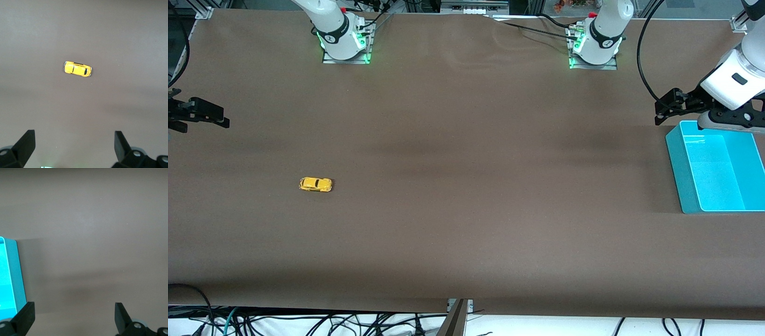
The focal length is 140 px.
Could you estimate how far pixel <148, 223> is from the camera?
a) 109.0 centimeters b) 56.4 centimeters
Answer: b
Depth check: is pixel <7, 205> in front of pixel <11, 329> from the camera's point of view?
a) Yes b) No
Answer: b
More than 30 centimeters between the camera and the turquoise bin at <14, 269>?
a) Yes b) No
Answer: a
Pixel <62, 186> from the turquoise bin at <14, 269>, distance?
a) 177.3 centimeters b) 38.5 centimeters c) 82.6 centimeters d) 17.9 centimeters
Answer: b
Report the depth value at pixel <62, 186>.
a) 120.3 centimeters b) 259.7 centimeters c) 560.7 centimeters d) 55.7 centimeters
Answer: d
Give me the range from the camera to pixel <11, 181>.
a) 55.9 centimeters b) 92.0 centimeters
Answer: a
